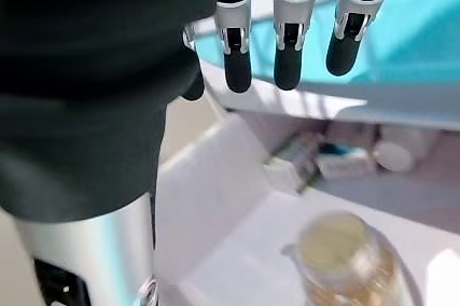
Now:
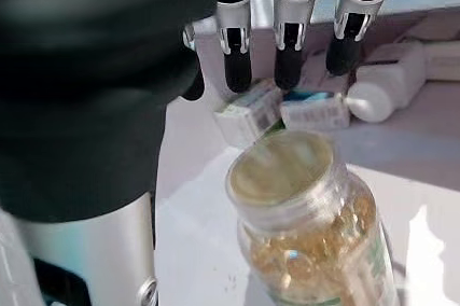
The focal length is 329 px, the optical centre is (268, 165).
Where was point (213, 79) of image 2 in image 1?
[260, 136]
